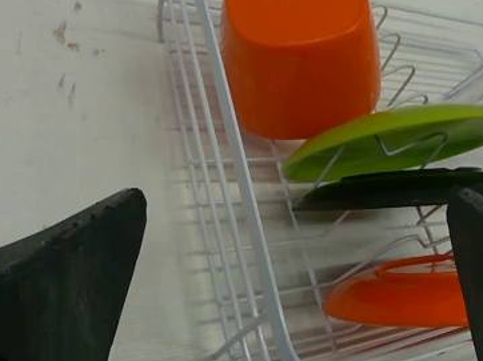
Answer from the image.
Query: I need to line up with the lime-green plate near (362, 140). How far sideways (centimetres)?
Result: Right by 3.3 cm
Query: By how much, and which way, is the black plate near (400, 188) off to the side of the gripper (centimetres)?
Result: Right by 5.4 cm
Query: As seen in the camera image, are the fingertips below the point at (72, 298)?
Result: No
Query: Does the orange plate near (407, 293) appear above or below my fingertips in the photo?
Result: Below
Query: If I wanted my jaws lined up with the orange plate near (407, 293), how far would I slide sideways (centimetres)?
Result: Right by 5.4 cm
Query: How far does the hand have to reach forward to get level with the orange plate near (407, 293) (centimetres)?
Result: 3.7 cm
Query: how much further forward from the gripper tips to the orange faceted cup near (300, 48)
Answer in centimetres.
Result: 15.4 cm
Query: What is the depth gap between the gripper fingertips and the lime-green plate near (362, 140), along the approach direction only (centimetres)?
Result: 11.5 cm
